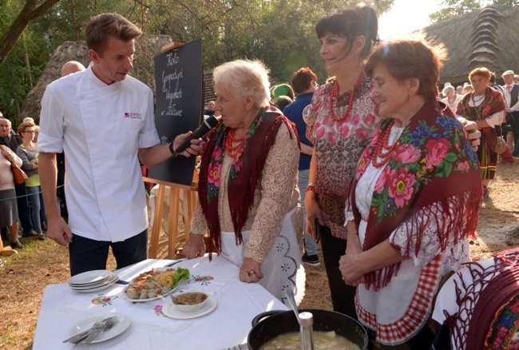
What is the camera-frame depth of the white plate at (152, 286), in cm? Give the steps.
Edge pixels: (125, 296), (188, 269)
Real size across the line of sight ≈ 27.4 cm
Size in the image = √((188 − 125)² + (296 − 269)²) = 69 px
Focal length ≈ 420 px
Distance from the camera = focal length × real size / size in the image = 420 × 27.4 / 69 = 166.8 cm
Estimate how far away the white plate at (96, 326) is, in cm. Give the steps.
Edge pixels: (69, 333), (130, 323)
Real size across the line of sight ≈ 20.7 cm
Size in the image = √((130 − 69)² + (333 − 323)²) = 62 px
Distance from the camera = focal length × real size / size in the image = 420 × 20.7 / 62 = 140.2 cm
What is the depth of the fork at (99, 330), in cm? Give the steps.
Edge pixels: (78, 342), (115, 315)
Real size across the line of sight ≈ 14.9 cm
Size in the image = √((115 − 78)² + (342 − 315)²) = 46 px
Distance from the camera = focal length × real size / size in the image = 420 × 14.9 / 46 = 136.0 cm
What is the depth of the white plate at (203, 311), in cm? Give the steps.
Edge pixels: (161, 311), (217, 306)
Real size across the line of sight ≈ 20.5 cm
Size in the image = √((217 − 161)² + (311 − 306)²) = 56 px
Distance from the camera = focal length × real size / size in the image = 420 × 20.5 / 56 = 153.8 cm
